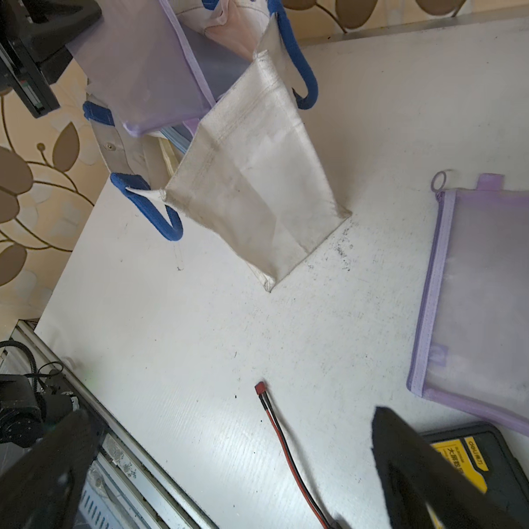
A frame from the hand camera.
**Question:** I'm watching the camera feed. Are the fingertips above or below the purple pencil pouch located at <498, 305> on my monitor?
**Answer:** In the image, the fingertips are below the purple pencil pouch located at <498, 305>.

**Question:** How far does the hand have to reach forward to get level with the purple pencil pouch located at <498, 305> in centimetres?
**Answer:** Looks like 19.0 cm.

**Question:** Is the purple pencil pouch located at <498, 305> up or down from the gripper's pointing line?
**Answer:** Move the gripper down.

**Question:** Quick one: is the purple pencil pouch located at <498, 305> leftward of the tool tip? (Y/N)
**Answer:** N

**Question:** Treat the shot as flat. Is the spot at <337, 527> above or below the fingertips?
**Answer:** In the shot, the spot at <337, 527> is below the fingertips.

